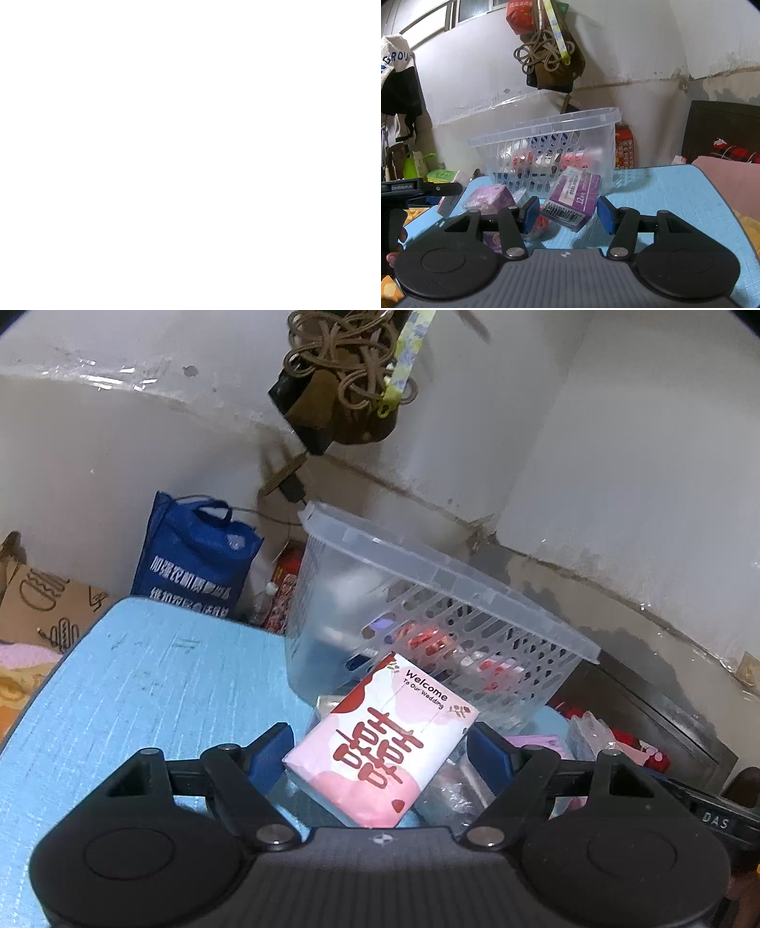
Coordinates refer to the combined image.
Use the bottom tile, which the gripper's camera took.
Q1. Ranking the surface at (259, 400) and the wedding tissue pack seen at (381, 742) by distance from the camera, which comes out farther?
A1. The surface at (259, 400)

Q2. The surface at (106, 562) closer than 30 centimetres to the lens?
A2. No

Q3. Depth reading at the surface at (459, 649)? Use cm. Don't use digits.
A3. Twenty-five centimetres

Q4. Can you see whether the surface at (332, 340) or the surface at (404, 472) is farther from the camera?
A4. The surface at (404, 472)

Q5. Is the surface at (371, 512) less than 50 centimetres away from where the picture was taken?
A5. No

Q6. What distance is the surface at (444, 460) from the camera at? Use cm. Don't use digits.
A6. One hundred eight centimetres

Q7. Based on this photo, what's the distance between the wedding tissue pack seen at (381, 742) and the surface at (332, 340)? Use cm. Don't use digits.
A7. Seventy-one centimetres

